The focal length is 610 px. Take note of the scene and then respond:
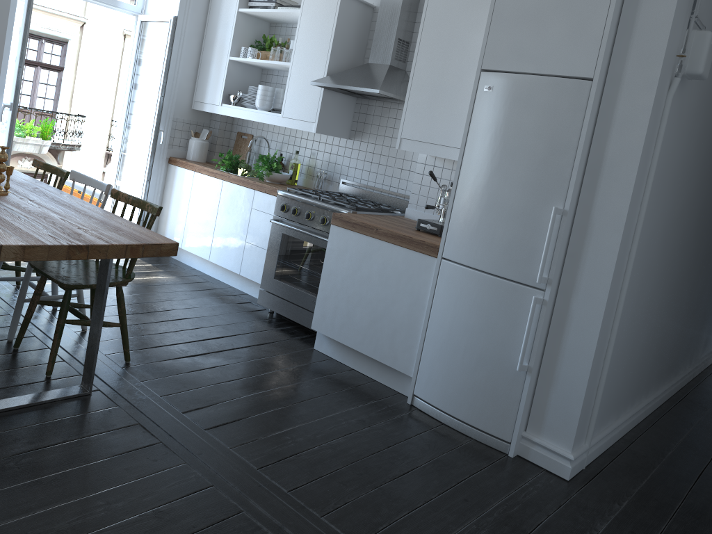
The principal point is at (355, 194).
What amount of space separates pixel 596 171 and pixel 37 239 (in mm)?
2402

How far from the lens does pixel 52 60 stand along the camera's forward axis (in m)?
12.6

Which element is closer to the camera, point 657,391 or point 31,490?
point 31,490

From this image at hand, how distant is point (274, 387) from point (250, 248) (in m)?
1.67

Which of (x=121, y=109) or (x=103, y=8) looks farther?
(x=103, y=8)

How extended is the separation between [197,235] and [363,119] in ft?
5.61

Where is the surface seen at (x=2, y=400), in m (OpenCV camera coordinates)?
(-1.45, 0.85, 2.51)

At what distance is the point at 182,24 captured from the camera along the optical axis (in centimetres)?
526

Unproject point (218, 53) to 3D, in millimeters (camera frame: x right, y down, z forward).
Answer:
(-1186, -1211, 5290)

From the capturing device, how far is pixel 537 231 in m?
2.88

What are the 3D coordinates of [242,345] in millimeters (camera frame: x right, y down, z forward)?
(-683, 908, 3678)

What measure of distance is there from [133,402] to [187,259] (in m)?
2.65

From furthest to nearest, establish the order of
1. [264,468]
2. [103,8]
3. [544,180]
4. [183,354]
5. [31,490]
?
1. [103,8]
2. [183,354]
3. [544,180]
4. [264,468]
5. [31,490]

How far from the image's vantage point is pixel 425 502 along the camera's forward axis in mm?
2393

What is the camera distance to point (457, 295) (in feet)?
10.2

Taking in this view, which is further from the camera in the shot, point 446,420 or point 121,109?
point 121,109

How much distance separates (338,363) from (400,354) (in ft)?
1.64

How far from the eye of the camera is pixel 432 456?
277 cm

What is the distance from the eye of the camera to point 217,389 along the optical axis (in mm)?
3026

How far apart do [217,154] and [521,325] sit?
141 inches

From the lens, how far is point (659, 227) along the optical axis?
3.18 m

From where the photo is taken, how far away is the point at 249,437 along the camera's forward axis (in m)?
2.62

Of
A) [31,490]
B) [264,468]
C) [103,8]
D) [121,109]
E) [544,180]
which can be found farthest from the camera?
[103,8]
